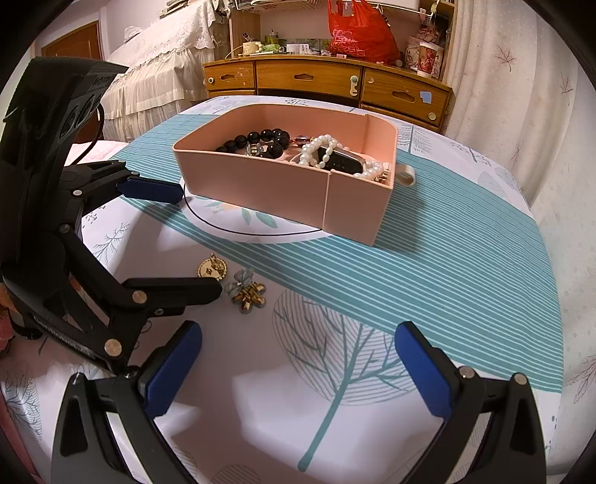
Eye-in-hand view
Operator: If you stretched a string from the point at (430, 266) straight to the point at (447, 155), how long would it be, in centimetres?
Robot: roughly 22.3 cm
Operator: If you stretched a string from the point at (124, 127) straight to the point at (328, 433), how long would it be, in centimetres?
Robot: roughly 210.7 cm
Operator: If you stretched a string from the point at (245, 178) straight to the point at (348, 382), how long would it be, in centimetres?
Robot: roughly 13.9 cm
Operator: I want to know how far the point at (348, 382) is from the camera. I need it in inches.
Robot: Approximately 3.9 in.
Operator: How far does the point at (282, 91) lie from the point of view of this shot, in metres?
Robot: The camera is 0.832 m from the point at (282, 91).
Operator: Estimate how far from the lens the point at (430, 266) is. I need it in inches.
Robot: That's 5.5 in.
